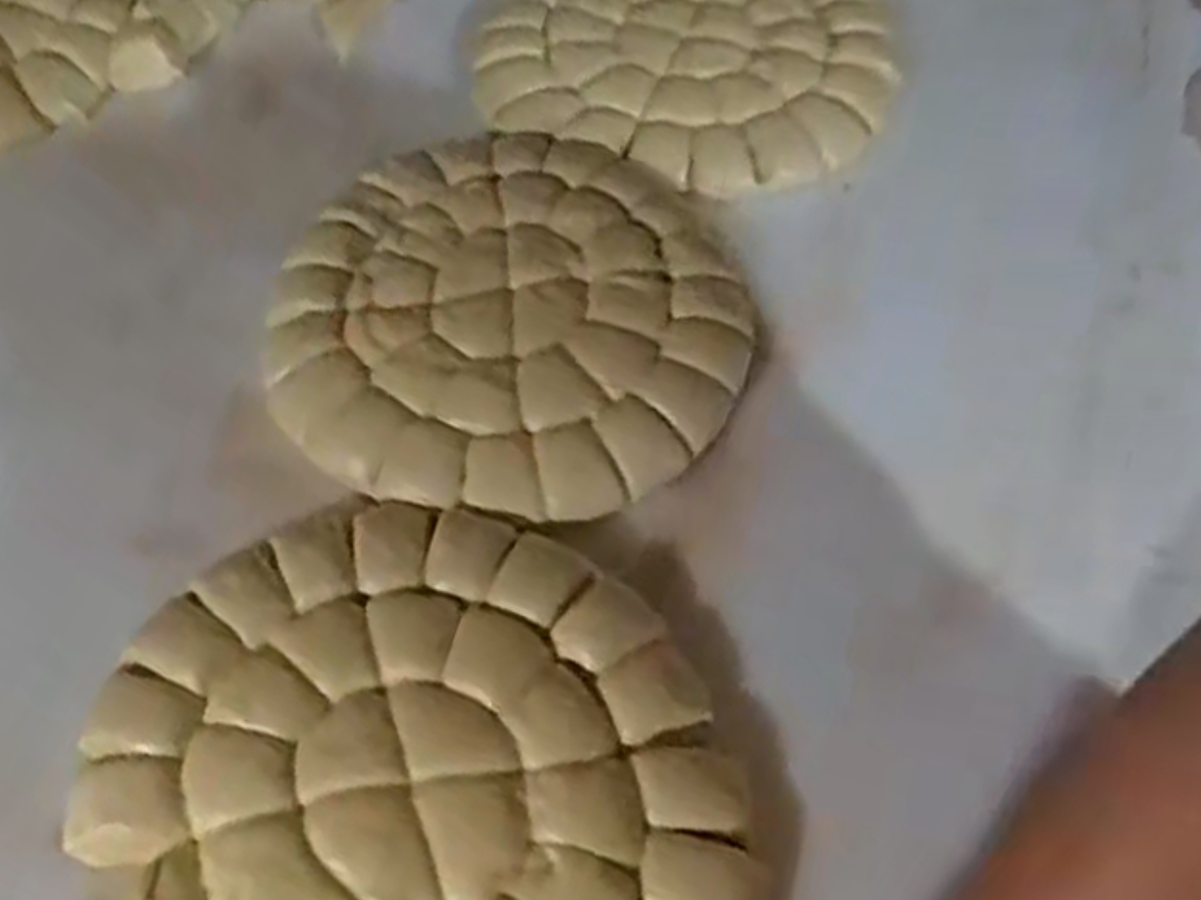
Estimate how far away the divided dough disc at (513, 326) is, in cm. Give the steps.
Edges: (265, 326), (760, 326)
True size ~ 27.6 cm
Size in the image = 760 - 265 = 495 px
Focal length ~ 1210 px
Depth = focal length * true size / size in the image = 1210 * 27.6 / 495 = 67.5 cm
